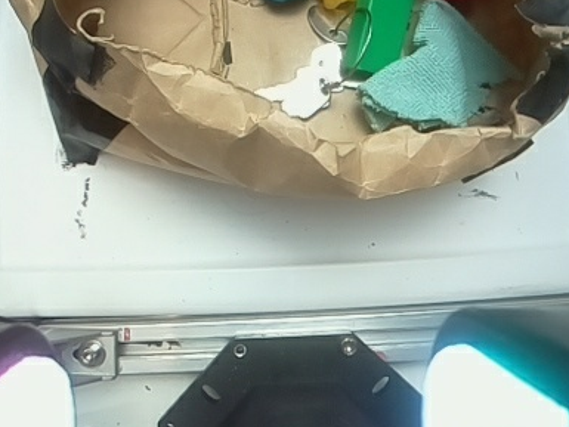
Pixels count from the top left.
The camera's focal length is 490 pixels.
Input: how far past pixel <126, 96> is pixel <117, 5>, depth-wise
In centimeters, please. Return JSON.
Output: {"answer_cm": 9.6}
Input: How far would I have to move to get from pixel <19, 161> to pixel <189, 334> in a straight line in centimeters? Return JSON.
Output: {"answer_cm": 14.8}
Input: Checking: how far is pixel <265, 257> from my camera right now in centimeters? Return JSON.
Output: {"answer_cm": 29.6}
